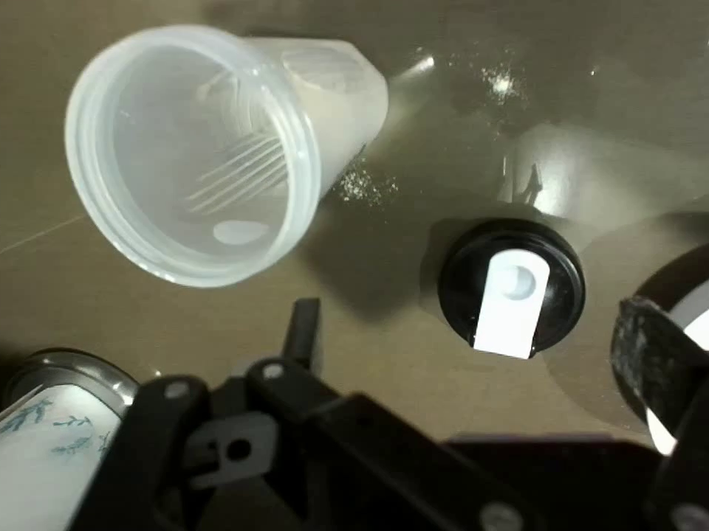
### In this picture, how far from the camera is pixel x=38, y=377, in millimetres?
519mm

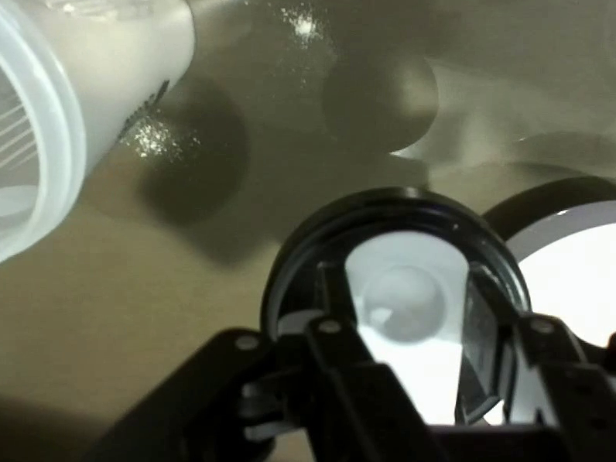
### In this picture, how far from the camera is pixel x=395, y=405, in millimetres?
93mm

